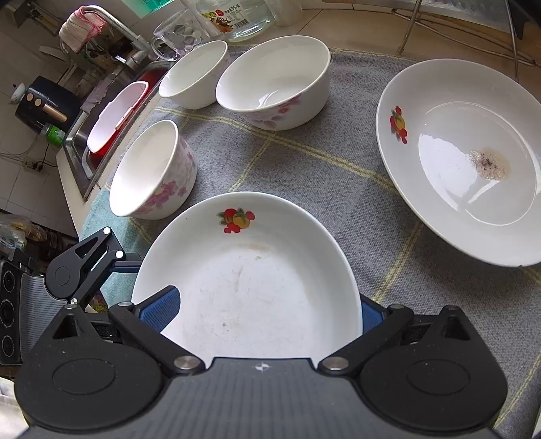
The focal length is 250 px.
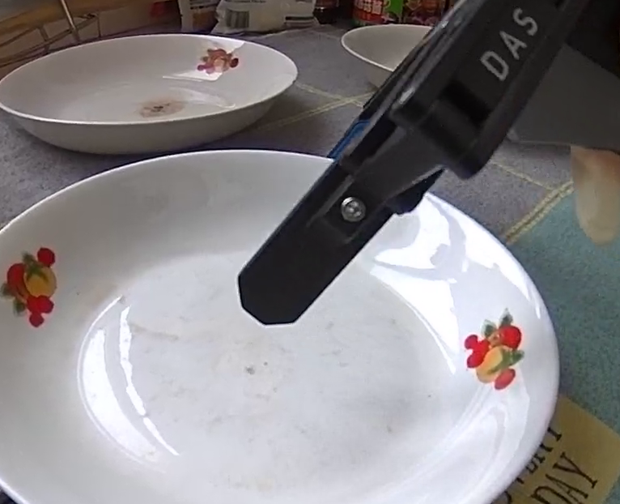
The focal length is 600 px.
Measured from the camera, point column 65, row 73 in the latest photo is 38.3 cm away.
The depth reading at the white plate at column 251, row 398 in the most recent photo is 17.1 cm.
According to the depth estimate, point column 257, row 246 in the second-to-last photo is 16.7 cm from the camera.
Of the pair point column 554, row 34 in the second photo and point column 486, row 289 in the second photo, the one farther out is point column 486, row 289 in the second photo.
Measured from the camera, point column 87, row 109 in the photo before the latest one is 74.5 cm away.
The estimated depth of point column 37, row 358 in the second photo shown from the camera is 16.4 cm.
